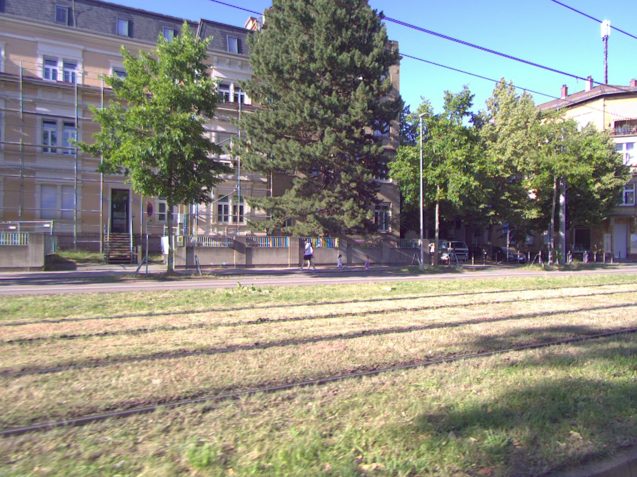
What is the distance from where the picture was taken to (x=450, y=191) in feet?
79.0

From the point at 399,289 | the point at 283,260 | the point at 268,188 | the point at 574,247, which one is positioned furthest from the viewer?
the point at 574,247

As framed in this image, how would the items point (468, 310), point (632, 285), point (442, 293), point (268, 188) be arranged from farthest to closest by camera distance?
1. point (268, 188)
2. point (632, 285)
3. point (442, 293)
4. point (468, 310)

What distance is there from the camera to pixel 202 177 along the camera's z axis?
17.8 meters

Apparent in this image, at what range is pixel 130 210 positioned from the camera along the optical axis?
1200 inches

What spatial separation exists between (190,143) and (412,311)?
11.7 m

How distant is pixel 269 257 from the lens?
25739 mm

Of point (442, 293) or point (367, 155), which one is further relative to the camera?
point (367, 155)

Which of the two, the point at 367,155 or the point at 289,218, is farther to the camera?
the point at 289,218

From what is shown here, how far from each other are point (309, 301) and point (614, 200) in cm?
4224

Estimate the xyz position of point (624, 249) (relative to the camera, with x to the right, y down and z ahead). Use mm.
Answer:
(29804, 1010, 42285)

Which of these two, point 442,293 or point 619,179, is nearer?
point 442,293

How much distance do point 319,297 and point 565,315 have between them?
4848 millimetres

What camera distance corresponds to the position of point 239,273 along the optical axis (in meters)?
20.2

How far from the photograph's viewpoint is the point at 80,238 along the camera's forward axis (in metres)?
29.0

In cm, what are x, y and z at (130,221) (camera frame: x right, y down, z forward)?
(-1365, -122, 3043)

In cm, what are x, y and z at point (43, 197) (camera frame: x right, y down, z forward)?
(-1857, -265, 2822)

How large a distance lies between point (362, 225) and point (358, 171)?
3869mm

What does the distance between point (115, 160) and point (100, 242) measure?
46.4ft

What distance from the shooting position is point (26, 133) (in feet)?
90.9

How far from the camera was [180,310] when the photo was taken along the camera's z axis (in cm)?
763

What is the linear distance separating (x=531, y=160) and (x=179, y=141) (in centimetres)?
2861

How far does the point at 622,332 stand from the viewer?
20.5 feet
